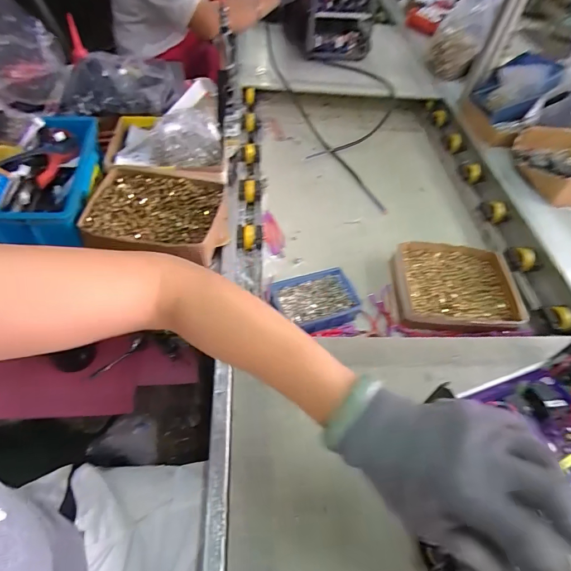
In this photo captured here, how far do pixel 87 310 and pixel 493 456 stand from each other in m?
0.293

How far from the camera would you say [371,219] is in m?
0.898

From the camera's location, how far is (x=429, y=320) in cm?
66.7

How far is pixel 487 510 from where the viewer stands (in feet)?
0.696

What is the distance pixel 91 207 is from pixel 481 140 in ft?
3.126

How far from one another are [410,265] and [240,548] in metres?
0.561

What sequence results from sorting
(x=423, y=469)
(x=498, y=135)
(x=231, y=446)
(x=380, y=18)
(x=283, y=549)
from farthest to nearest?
(x=380, y=18)
(x=498, y=135)
(x=231, y=446)
(x=283, y=549)
(x=423, y=469)

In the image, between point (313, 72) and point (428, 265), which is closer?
point (428, 265)

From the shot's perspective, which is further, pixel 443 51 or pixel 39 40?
pixel 443 51

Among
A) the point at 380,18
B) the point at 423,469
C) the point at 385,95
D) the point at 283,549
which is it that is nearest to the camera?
the point at 423,469

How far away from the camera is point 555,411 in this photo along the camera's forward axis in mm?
363

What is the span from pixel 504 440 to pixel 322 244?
24.71 inches

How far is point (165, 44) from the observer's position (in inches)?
45.95

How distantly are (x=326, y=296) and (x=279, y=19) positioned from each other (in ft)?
3.950

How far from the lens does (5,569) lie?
204mm

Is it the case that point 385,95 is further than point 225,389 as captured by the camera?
Yes

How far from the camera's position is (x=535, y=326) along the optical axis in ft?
2.250

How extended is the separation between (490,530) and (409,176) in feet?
2.887

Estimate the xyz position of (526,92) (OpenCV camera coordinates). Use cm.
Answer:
(62.0, -49.6, 98.0)

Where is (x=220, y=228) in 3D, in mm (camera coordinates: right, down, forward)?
(-118, -102, 680)

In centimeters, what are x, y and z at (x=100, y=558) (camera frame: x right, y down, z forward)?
(-19.7, 29.1, 39.5)

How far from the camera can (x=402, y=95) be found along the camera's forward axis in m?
1.168

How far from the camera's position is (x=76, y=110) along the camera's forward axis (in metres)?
0.783
